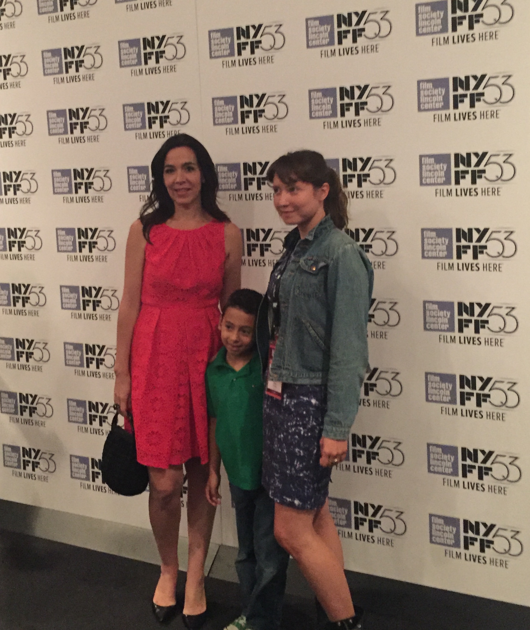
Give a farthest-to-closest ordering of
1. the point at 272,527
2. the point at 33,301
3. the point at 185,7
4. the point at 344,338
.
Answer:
1. the point at 33,301
2. the point at 185,7
3. the point at 272,527
4. the point at 344,338

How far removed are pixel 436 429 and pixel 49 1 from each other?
2242 mm

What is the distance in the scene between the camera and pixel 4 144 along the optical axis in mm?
2625

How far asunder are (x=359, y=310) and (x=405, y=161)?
702mm

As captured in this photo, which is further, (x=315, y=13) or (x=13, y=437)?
(x=13, y=437)

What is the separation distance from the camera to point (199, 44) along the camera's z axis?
2.21m

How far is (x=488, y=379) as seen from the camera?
6.54 feet

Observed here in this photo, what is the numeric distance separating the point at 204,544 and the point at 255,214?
121 centimetres

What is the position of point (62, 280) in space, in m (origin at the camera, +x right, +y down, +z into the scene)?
(-0.88, -0.15, 2.62)

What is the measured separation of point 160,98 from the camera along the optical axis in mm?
2307

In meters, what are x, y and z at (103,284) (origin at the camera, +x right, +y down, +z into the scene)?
(-0.68, -0.13, 2.54)

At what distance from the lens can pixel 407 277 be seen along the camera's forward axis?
2.04m

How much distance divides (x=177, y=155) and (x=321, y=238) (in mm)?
629

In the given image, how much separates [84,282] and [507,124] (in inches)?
68.7

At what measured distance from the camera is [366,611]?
7.02ft

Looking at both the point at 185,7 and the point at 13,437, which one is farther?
the point at 13,437

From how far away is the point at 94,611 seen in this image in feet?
7.09

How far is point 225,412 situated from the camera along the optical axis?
1.86 m

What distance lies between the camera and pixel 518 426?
198 cm

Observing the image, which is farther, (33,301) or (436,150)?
(33,301)

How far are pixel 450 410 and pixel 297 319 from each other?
0.79 metres

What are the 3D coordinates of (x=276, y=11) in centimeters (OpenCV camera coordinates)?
(4, -104, 207)

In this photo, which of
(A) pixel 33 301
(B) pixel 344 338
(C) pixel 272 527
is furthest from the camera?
(A) pixel 33 301
